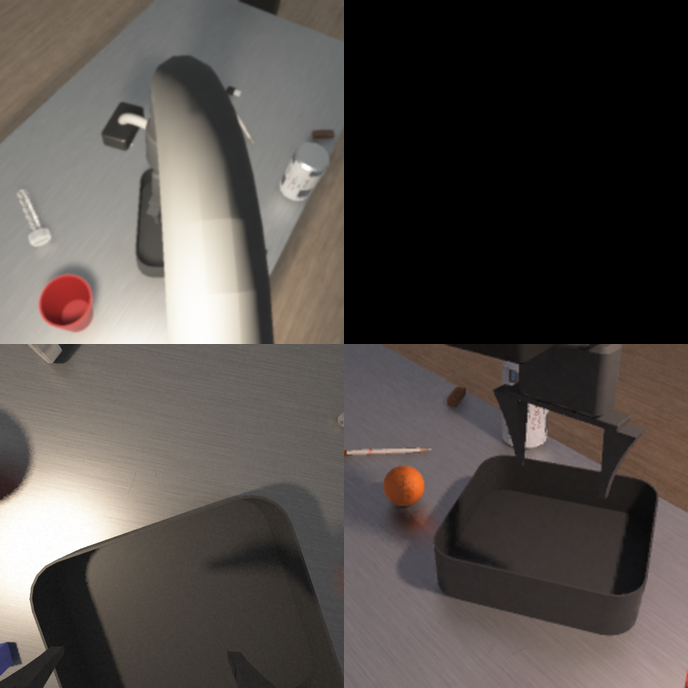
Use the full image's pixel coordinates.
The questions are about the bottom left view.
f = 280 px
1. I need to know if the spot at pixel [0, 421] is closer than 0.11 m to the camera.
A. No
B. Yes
A.
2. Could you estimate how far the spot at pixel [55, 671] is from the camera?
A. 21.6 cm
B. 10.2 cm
A.
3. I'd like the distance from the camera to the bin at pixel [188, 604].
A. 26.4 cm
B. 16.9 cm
A.
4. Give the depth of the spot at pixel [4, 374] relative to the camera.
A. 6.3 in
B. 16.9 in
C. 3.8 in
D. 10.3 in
D.
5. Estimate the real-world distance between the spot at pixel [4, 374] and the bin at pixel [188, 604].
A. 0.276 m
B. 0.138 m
A.
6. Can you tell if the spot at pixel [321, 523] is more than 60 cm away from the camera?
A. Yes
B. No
B.
